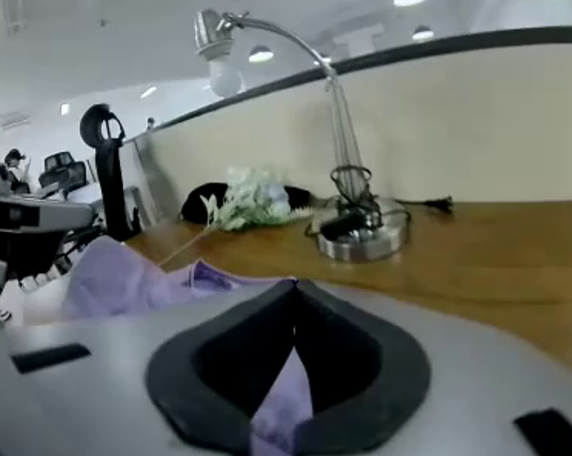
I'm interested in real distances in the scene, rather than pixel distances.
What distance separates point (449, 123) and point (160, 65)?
17.746ft

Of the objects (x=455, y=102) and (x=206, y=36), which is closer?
(x=206, y=36)

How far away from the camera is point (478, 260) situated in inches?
9.45

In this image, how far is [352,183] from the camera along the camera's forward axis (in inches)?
12.30

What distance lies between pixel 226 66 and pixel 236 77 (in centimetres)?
2.0

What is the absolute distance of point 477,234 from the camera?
275mm

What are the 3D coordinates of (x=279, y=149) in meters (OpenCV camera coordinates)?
(-0.017, -0.181, 0.517)

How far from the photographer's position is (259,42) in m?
4.087

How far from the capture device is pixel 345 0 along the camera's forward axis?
2.912 meters

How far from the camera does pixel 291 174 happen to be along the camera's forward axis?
1.743 ft

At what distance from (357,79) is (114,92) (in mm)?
5210

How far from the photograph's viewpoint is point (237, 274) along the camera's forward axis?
355mm

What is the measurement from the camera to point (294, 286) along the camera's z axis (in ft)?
0.359

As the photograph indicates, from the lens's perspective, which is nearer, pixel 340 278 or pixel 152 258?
pixel 340 278

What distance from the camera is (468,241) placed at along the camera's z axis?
0.271m

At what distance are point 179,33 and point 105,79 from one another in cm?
167.2

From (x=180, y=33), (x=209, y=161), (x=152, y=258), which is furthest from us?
(x=180, y=33)

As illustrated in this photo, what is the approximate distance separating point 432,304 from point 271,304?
20.6 centimetres

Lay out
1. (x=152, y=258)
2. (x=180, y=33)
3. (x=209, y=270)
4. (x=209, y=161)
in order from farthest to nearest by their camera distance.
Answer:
(x=180, y=33) > (x=209, y=161) > (x=152, y=258) > (x=209, y=270)

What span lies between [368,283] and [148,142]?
41.73 inches

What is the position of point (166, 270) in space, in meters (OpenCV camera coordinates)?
(-0.212, 0.084, 0.402)

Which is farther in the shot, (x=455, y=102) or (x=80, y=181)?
(x=80, y=181)

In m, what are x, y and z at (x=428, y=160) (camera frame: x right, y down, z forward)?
(0.246, -0.107, 0.346)
